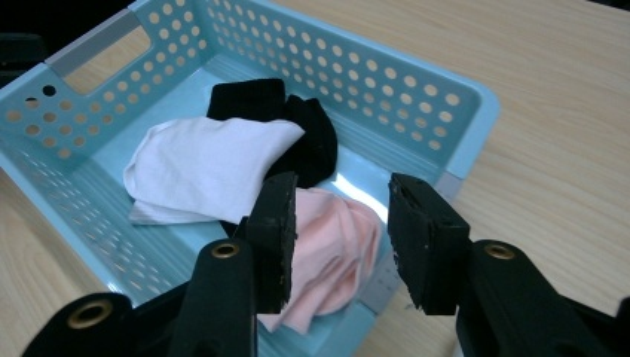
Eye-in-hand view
the white cloth depth (from camera) (centimetres) = 24
pixel [268, 118] observed depth (centimetres) = 27
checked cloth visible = false
